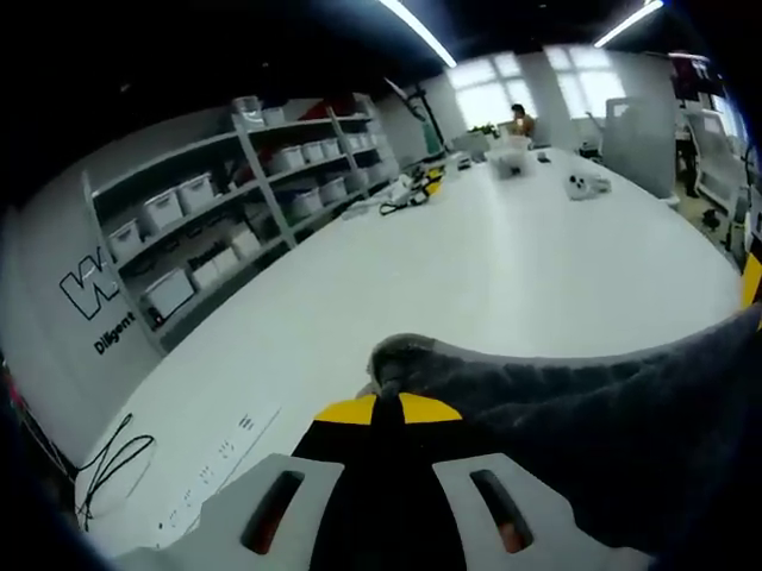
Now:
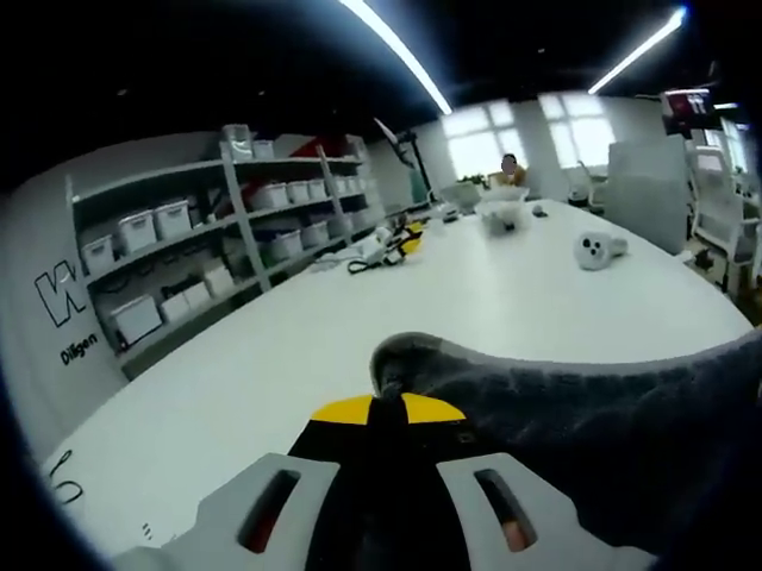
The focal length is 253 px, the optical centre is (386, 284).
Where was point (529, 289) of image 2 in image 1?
[527, 212]
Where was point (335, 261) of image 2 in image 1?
[364, 207]
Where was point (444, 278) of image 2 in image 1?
[463, 209]
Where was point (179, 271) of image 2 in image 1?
[205, 241]
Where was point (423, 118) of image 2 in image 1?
[429, 73]
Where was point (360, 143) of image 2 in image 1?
[368, 100]
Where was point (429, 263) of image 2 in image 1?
[449, 202]
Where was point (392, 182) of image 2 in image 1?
[404, 134]
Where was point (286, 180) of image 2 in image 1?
[300, 142]
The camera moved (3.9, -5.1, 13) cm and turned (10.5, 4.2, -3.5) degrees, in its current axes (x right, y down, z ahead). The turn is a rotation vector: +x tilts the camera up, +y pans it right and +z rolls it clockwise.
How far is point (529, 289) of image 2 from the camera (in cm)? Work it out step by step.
Match in image 1: (527, 212)
Lens distortion: too large to triangulate
Estimated depth ≈ 33.2 cm
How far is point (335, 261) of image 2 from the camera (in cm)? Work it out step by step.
Match in image 1: (364, 207)
Lens distortion: small
With the camera's turn undone = (364, 207) rotated by (-10.5, -4.2, 3.5) degrees = (350, 253)
Shift in x = 350 − 335 = 15 px
Pixels from centre = 350 − 386 = -36 px
Depth = (focal length × move right − pixels from centre × move ahead) ÷ shift = (253 × 3.9 − (-36) × 13) ÷ 15 = (986.7 − (-468)) ÷ 15 = 1454.7 ÷ 15 = 97.0 cm
